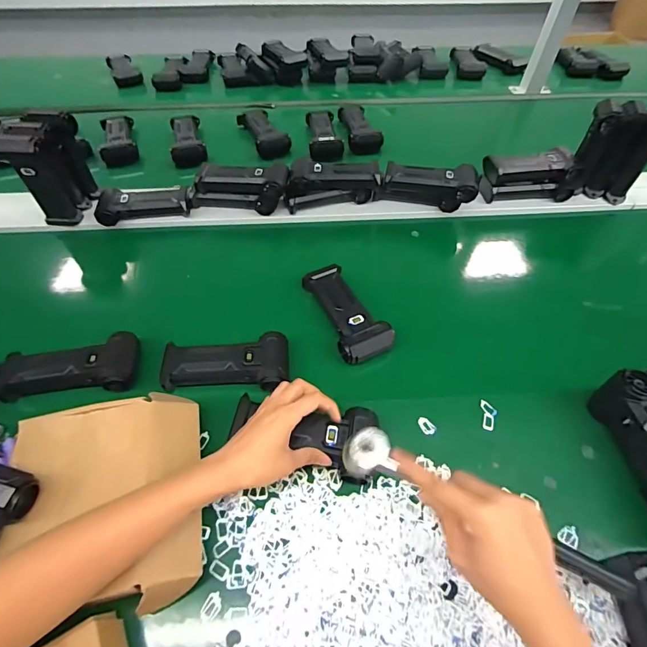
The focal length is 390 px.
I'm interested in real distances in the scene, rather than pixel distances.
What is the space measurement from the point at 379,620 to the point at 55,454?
33.6cm

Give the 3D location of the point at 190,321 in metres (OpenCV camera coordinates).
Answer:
(-0.304, -0.010, 0.879)

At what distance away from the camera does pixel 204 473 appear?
35.1cm

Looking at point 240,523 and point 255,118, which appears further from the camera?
point 255,118

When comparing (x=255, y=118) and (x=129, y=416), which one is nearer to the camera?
(x=129, y=416)

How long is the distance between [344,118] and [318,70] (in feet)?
0.775

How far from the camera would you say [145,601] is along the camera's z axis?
1.119ft

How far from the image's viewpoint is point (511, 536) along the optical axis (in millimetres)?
301

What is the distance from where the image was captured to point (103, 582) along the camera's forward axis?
1.029ft

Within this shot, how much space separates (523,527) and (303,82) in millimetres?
1123

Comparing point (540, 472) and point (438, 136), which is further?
point (438, 136)

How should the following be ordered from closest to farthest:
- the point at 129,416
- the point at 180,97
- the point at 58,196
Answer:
the point at 129,416 → the point at 58,196 → the point at 180,97

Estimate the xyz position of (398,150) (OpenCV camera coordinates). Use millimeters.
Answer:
(225, -535, 1162)

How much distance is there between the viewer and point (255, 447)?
36.4 cm

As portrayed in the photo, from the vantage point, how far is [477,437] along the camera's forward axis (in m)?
0.462

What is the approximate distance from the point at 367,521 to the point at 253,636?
0.443 ft

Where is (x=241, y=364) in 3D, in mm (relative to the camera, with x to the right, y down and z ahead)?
(-104, 47, 488)

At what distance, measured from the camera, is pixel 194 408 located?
43.8cm

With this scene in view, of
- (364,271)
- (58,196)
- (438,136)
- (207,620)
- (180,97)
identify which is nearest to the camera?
(207,620)

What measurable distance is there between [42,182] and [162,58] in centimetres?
67.5

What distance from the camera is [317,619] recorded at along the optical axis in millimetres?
362

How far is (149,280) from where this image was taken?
2.665 feet

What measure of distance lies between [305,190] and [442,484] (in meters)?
0.508
